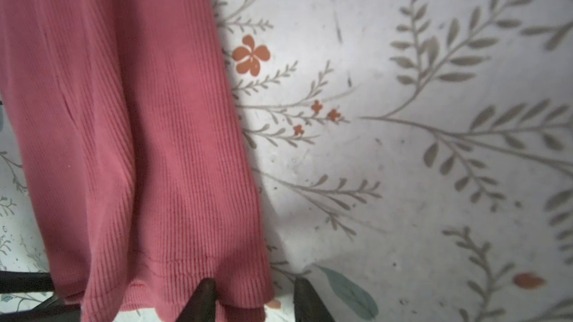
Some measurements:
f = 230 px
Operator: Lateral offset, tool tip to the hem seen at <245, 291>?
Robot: left by 0.4 cm
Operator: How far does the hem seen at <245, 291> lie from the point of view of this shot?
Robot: approx. 9.6 cm
